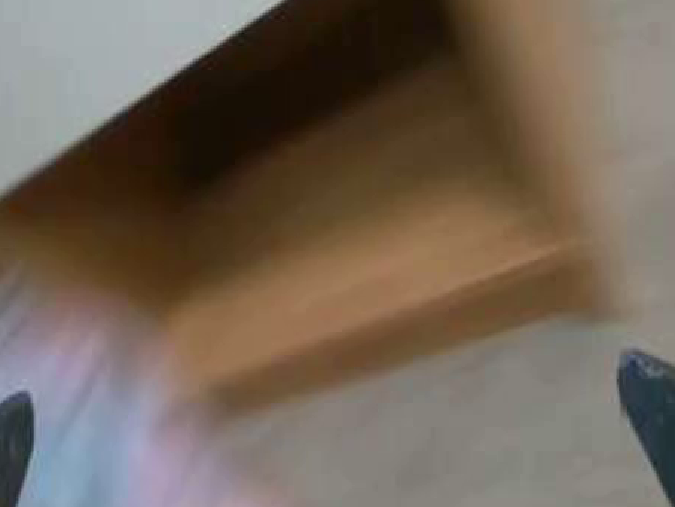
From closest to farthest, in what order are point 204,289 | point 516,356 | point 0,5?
point 0,5, point 516,356, point 204,289

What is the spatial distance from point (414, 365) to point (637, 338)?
167 millimetres

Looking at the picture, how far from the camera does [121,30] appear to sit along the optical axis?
436 mm

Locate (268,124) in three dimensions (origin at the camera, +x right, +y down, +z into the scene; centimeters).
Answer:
(-7.3, -9.8, 74.7)

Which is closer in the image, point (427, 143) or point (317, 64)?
point (427, 143)

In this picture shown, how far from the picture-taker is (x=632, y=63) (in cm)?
63.2

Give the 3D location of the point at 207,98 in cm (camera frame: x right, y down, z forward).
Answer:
(-14.3, -12.5, 79.1)

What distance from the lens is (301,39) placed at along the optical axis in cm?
78.4

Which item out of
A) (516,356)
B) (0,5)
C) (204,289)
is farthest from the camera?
(204,289)

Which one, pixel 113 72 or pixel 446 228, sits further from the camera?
pixel 446 228

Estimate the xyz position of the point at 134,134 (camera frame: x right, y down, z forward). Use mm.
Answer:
(-191, -83, 672)

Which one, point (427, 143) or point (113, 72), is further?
point (427, 143)

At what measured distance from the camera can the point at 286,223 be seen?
0.661 meters

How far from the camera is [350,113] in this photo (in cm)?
68.4

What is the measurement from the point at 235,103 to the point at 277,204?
157 millimetres

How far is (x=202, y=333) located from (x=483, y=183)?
267 millimetres

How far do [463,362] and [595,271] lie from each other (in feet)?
0.360

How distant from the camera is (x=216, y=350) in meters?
0.637

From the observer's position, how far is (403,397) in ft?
1.933

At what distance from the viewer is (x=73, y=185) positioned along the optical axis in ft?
1.911

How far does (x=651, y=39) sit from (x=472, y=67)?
0.149 m

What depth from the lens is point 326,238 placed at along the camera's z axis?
0.625 meters

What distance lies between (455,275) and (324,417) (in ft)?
0.515
